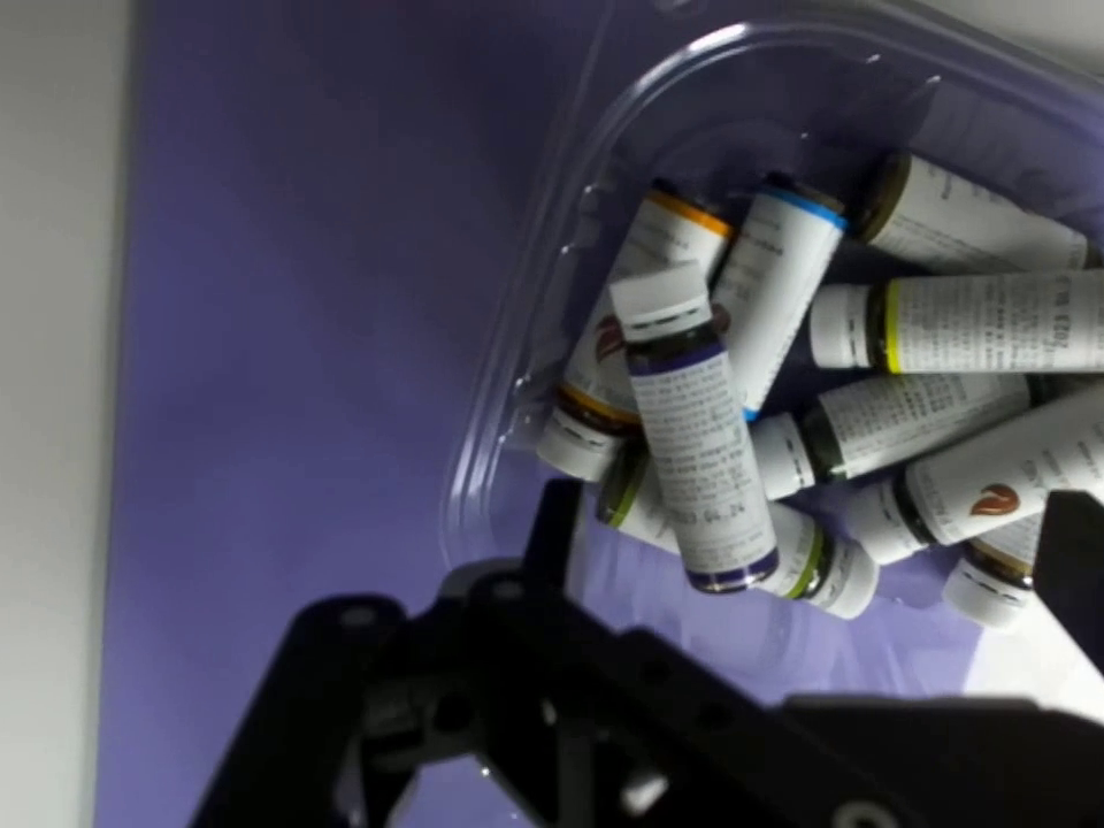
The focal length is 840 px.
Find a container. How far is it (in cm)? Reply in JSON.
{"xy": [795, 87], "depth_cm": 21.6}
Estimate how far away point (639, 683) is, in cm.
9.0
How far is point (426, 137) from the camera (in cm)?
21.8
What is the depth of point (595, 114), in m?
0.217
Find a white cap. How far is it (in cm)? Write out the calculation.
Pixel: (575, 450)
Opposite edges: (543, 432), (611, 463)
Size in the image = √((611 − 543)² + (463 − 432)²) = 75 px
Physical size ≈ 2.0 cm
Distance = focal length × physical size / size in the image = 840 × 2.0 / 75 = 22.4 cm
